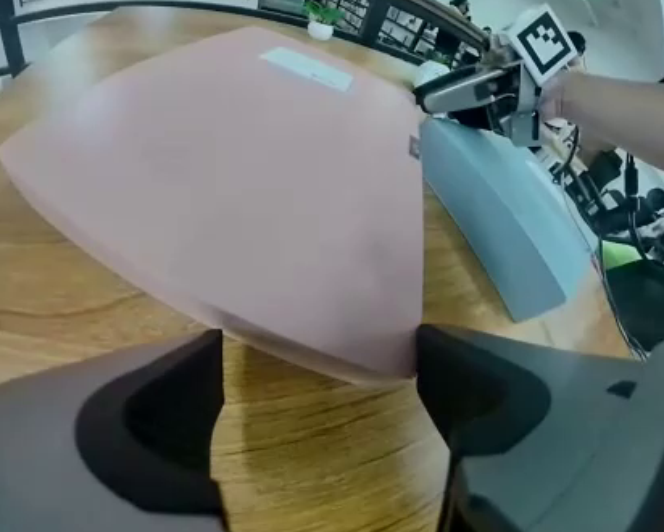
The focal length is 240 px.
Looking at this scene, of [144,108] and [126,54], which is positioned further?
[126,54]

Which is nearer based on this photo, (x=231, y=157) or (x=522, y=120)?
(x=231, y=157)

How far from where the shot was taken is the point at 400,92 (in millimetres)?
213

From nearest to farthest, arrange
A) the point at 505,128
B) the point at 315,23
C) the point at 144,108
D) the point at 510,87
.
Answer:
the point at 144,108
the point at 510,87
the point at 505,128
the point at 315,23

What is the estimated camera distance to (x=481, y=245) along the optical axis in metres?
0.232

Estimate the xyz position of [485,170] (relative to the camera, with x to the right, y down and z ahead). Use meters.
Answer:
(0.165, -0.094, 0.220)

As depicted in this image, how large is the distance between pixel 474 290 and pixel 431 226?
0.076 m

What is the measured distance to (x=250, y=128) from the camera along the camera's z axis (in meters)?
0.117

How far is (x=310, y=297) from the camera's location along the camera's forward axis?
0.107m

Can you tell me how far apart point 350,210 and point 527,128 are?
0.282 metres

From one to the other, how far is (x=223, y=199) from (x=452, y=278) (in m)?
0.200

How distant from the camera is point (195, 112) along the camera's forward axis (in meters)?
0.109

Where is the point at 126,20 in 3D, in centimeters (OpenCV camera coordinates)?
(-42.8, -47.5, 23.6)

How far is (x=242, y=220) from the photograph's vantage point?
104 millimetres

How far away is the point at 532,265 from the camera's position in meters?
0.190

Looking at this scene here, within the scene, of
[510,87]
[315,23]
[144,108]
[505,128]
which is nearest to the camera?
[144,108]

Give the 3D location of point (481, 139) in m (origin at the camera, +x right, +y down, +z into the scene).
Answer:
(0.203, -0.159, 0.267)

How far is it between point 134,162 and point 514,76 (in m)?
0.347

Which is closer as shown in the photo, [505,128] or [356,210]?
[356,210]

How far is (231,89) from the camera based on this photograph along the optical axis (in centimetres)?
12.1

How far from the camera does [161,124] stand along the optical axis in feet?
0.331

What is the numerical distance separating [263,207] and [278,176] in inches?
0.76

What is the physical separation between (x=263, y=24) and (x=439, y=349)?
2.275 ft
